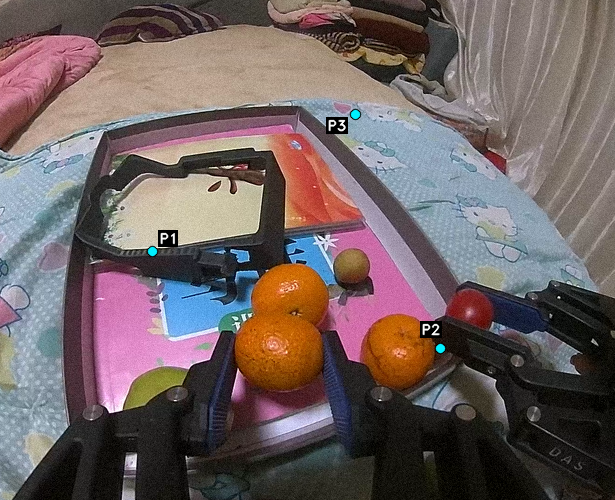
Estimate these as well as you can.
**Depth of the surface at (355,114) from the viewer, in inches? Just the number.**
15.5

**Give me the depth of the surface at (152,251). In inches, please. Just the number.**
5.9

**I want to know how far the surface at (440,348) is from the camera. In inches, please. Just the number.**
5.7

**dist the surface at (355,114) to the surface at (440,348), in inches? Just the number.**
14.0

